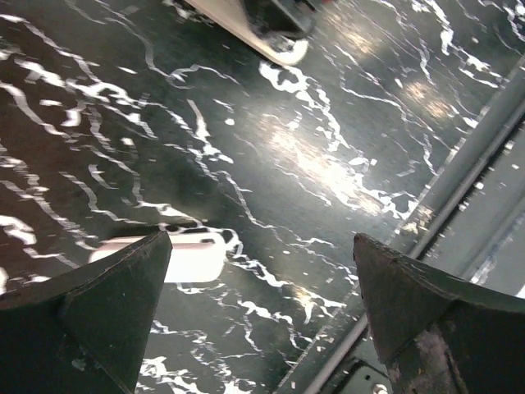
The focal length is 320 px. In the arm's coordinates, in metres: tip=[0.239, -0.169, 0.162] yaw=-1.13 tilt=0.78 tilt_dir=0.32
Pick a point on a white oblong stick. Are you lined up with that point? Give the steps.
White oblong stick: pixel (193, 256)
Where the gripper would land if lowered vertically: (241, 205)
Offset right in the picture ≈ -0.040 m
Offset up in the picture ≈ -0.034 m
Picture right, in the arm's axes = (cos(yaw), sin(yaw)) = (cos(-1.13), sin(-1.13)) = (0.427, -0.904)
Picture up, in the arm's axes = (-sin(yaw), cos(yaw)) = (0.904, 0.427)
Move = offset right × picture right + offset up × picture up = -0.040 × (0.427, -0.904) + (-0.034) × (0.904, 0.427) = (-0.048, 0.022) m
Target = tip + move = (0.239, -0.169) + (-0.048, 0.022) = (0.191, -0.147) m
Length of the move = √((-0.048)² + 0.022²) = 0.053 m
Lined up (within 0.02 m)? 0.053 ≥ 0.02, so no
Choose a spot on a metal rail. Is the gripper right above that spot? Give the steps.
Metal rail: pixel (449, 203)
Where the gripper would land if lowered vertically: (241, 205)
Offset right in the picture ≈ 0.216 m
Offset up in the picture ≈ 0.002 m
Picture right, in the arm's axes = (cos(yaw), sin(yaw)) = (cos(-1.13), sin(-1.13)) = (0.427, -0.904)
Picture up, in the arm's axes = (-sin(yaw), cos(yaw)) = (0.904, 0.427)
Move = offset right × picture right + offset up × picture up = 0.216 × (0.427, -0.904) + 0.002 × (0.904, 0.427) = (0.094, -0.194) m
Target = tip + move = (0.239, -0.169) + (0.094, -0.194) = (0.333, -0.363) m
Length of the move = √(0.094² + (-0.194)²) = 0.216 m
Lined up (within 0.02 m)? 0.216 ≥ 0.02, so no
